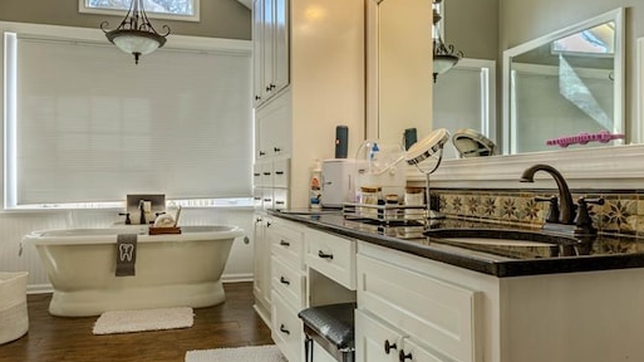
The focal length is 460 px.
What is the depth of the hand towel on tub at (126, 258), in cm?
360.5
